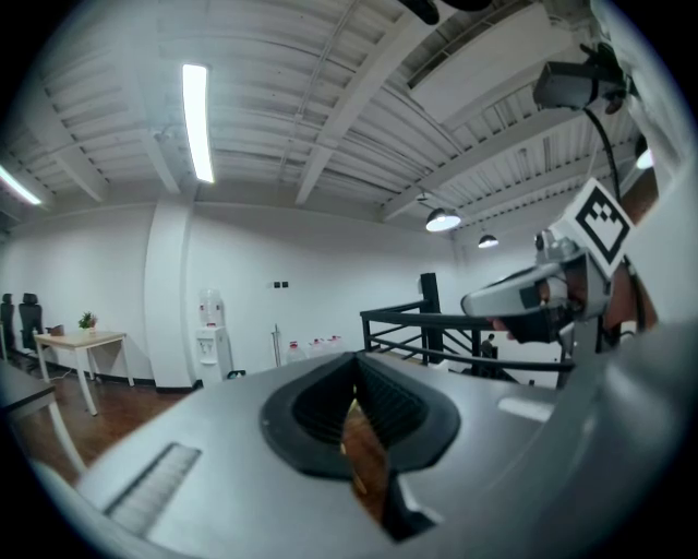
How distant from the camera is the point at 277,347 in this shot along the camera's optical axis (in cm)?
202.7

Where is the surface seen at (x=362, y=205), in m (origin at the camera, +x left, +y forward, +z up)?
(-0.236, 3.040, 1.428)

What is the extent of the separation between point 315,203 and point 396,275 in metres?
2.079

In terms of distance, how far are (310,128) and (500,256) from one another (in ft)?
17.994

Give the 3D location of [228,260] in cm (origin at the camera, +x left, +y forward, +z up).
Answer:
(160.1, 186.2, 24.3)

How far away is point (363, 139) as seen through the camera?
1.547 m

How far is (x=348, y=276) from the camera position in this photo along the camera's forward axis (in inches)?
108.31

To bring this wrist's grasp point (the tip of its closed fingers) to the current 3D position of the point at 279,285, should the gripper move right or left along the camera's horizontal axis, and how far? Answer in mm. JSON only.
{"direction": "left", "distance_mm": 993}

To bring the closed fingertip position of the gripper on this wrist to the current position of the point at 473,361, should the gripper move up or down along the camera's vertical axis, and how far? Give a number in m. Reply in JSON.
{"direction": "down", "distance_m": 0.360}

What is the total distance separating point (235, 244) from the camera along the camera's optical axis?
1922mm

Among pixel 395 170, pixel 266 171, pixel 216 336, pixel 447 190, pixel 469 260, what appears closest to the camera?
pixel 216 336

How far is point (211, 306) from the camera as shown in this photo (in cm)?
151.5

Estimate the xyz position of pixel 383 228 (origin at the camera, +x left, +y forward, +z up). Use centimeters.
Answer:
(-68.2, 329.6, 104.5)

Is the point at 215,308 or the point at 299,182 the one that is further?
the point at 299,182

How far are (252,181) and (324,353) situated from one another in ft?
8.868

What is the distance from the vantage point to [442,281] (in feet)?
13.987

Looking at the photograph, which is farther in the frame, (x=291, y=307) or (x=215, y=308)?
(x=291, y=307)

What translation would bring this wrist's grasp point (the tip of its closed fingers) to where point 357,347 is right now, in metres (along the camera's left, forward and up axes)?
(-0.104, 2.524, -1.104)

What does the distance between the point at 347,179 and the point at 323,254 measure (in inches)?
47.99

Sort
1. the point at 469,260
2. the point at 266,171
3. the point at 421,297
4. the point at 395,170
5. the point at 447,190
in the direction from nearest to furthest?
the point at 266,171 → the point at 395,170 → the point at 447,190 → the point at 421,297 → the point at 469,260

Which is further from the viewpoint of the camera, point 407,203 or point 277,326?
point 407,203

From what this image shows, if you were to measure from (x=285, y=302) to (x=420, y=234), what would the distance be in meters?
3.582

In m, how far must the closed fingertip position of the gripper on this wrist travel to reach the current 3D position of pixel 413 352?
1.004

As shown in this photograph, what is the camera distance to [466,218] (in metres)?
4.068

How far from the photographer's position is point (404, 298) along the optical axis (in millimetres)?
3359

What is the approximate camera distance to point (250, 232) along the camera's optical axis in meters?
2.039

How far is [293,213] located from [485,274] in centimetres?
545.1
